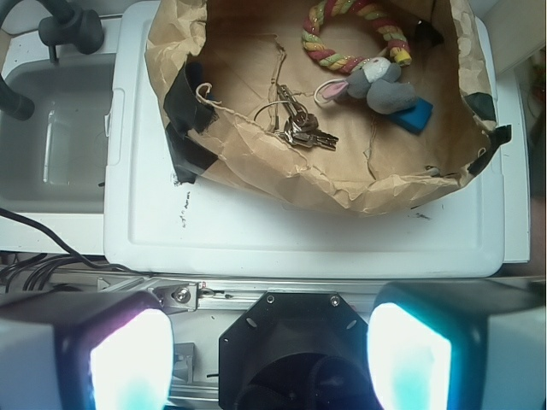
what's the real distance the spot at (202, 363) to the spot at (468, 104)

Somewhere around 30.4cm.

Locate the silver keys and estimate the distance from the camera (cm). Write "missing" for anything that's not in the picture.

(301, 128), 27.2cm

